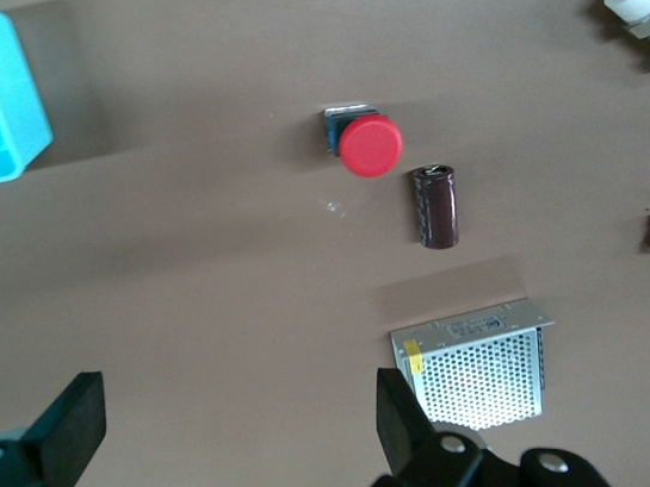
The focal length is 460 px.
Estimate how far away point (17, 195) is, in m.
0.36
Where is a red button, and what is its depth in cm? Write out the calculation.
Pixel: (370, 141)
Edge pixels: (339, 145), (402, 145)
Apparent size = 402 - 339 = 63 px
Actual size ~ 3.9 cm
Depth = focal length * actual size / apparent size = 460 * 3.9 / 63 = 28.5 cm
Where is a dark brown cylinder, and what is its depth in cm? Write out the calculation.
Pixel: (433, 180)
Edge pixels: (432, 166), (441, 247)
Apparent size = sqrt((441 - 432)**2 + (247 - 166)**2) = 81 px
Actual size ~ 6.4 cm
Depth = focal length * actual size / apparent size = 460 * 6.4 / 81 = 36.3 cm
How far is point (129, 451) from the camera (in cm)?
44.9
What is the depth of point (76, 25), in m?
0.32
